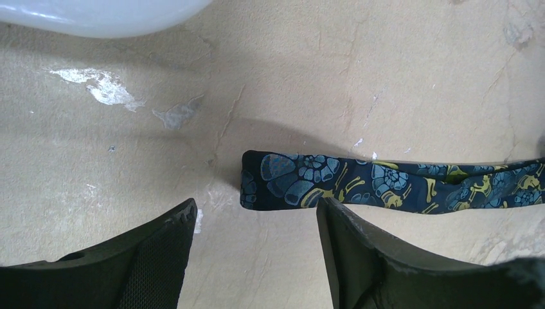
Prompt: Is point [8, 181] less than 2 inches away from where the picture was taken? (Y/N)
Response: N.

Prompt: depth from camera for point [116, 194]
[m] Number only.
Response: 0.16

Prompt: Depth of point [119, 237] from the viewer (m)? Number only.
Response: 0.09

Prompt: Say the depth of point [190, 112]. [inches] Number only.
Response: 7

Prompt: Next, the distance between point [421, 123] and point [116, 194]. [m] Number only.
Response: 0.24

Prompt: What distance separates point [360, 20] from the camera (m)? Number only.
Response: 0.19

